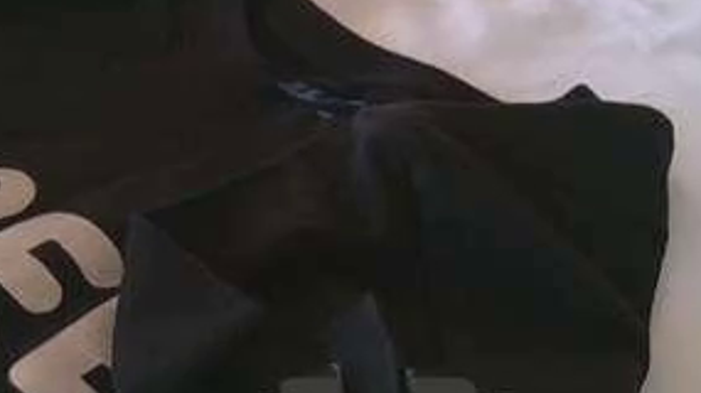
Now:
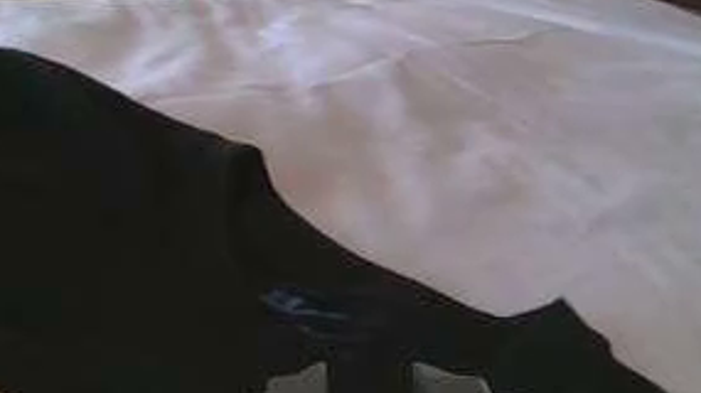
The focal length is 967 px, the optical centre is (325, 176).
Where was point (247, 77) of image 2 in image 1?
out of view
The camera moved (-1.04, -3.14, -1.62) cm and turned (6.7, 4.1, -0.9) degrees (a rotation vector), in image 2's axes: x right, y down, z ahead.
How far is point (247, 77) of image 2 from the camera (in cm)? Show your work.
In image 1: out of view, so can't triangulate
Depth by eye ≈ 64.2 cm
